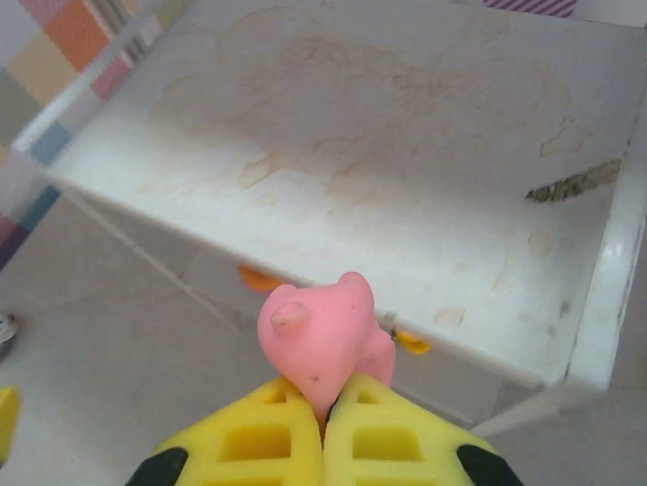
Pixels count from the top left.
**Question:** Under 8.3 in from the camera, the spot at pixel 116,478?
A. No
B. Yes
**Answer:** A

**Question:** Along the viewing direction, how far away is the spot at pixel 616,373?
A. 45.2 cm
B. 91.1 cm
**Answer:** A

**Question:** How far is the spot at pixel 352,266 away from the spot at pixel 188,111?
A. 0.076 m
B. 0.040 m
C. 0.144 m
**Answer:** C

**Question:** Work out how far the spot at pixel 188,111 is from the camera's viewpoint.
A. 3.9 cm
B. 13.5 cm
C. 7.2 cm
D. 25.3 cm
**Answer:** D

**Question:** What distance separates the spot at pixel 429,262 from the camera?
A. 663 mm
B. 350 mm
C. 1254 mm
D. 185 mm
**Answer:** D

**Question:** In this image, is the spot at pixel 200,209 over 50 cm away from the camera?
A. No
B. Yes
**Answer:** A

